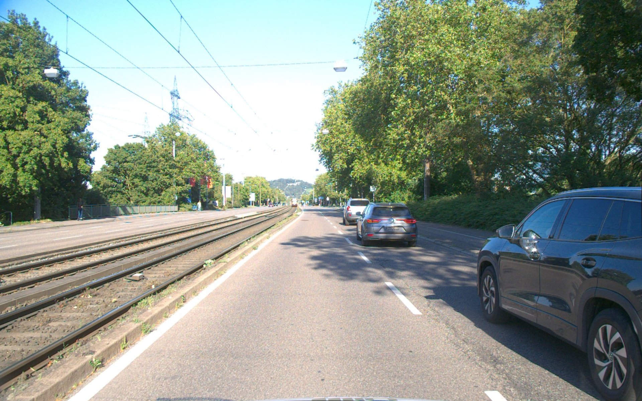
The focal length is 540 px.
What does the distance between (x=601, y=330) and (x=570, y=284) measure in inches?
25.6

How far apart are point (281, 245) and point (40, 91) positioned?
34454mm

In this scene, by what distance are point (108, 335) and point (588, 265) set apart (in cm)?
543

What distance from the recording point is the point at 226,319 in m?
6.91

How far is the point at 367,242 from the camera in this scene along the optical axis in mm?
17323

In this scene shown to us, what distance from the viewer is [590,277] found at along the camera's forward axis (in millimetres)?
4525

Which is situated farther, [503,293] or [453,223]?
[453,223]

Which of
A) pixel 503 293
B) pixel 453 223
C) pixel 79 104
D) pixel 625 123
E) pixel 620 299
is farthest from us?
pixel 79 104

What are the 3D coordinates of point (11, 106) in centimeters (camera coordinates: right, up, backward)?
(-2266, 624, -3891)

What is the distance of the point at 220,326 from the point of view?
659 centimetres

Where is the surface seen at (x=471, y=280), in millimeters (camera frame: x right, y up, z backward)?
(2818, -1548, -10490)

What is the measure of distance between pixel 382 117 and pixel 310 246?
37629mm

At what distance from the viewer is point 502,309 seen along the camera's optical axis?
21.4 feet

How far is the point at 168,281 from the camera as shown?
12226mm

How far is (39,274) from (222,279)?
6.11 m

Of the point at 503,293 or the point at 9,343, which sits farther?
the point at 9,343

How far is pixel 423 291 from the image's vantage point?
9.21m

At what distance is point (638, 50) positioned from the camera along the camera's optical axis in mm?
10896

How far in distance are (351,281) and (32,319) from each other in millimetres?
5366

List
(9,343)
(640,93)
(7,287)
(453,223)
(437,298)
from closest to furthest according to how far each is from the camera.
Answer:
(9,343)
(437,298)
(7,287)
(640,93)
(453,223)

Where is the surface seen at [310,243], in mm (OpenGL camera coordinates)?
(-575, -1570, -19305)

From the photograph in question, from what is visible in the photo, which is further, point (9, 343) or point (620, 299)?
point (9, 343)

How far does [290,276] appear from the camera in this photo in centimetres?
1084
